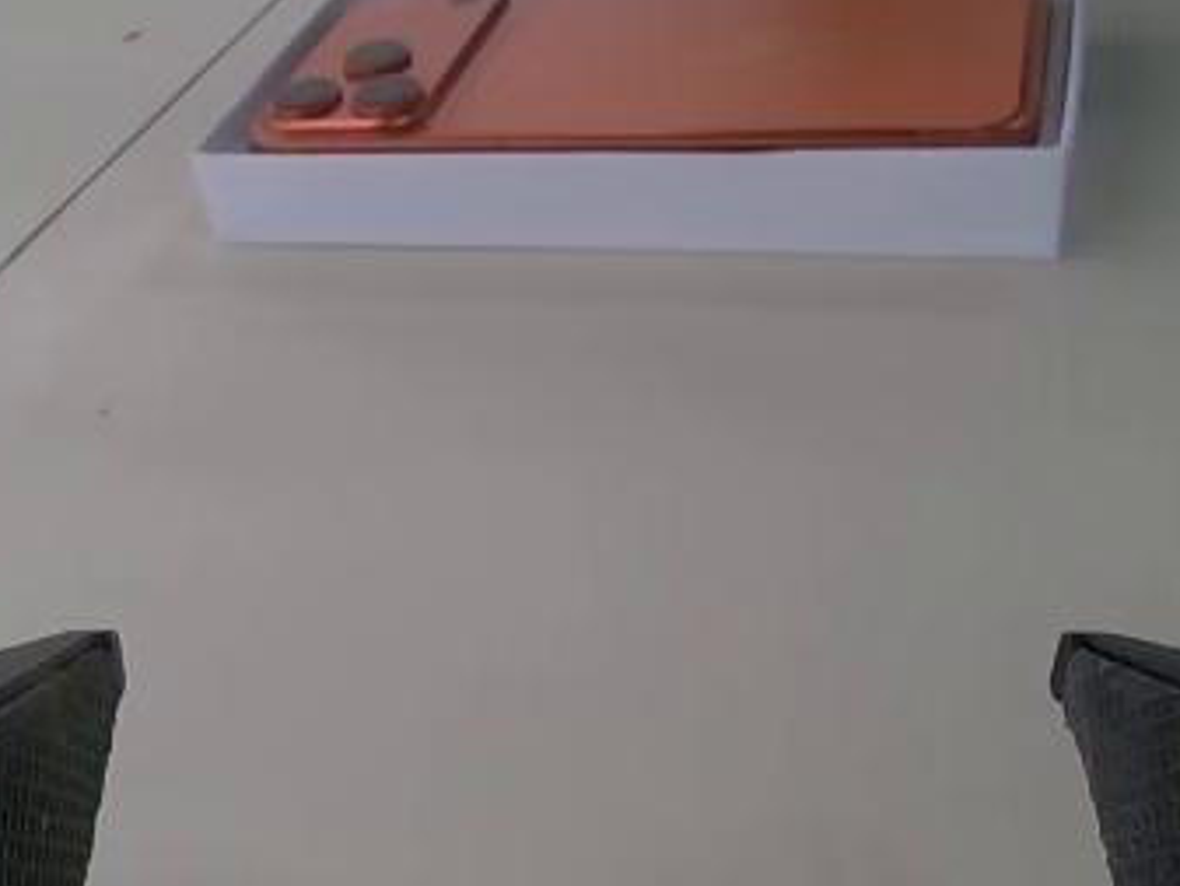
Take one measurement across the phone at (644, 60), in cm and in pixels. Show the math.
Real span ≈ 15.8 cm
Endpoints: (298, 66), (1043, 55)
Span in pixels = √((1043 − 298)² + (66 − 55)²) = 745 px
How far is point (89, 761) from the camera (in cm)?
9.7
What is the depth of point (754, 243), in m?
0.26
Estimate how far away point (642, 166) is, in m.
0.26
